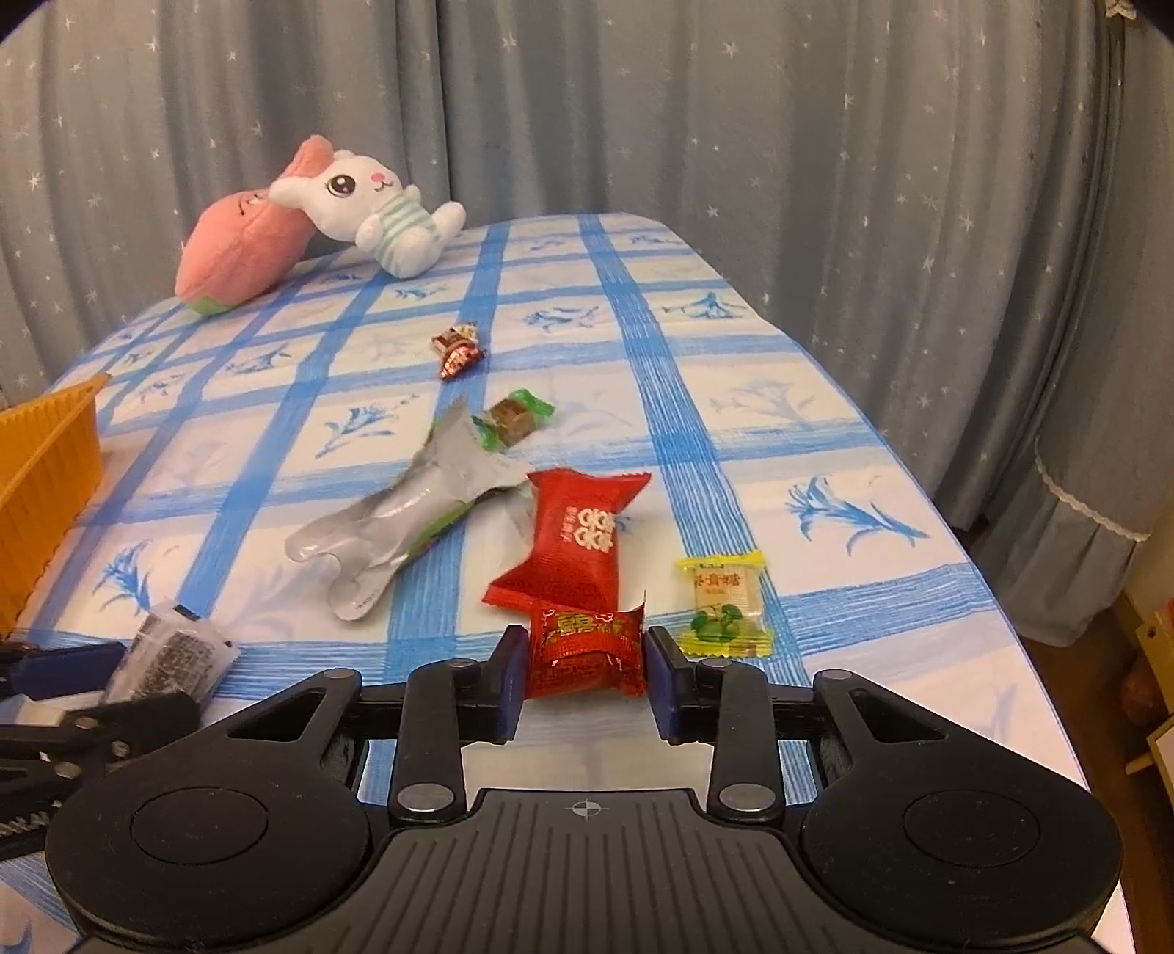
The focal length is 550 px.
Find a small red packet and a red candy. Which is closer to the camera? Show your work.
Small red packet: at (577, 650), depth ≈ 13.7 cm
Red candy: at (572, 564), depth ≈ 18.6 cm
Depths: 13.7 < 18.6
Closer: small red packet
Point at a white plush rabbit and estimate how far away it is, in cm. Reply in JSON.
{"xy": [356, 200], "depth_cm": 43.0}
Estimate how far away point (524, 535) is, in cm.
22.6
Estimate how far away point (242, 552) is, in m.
0.22
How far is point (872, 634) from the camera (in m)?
0.18
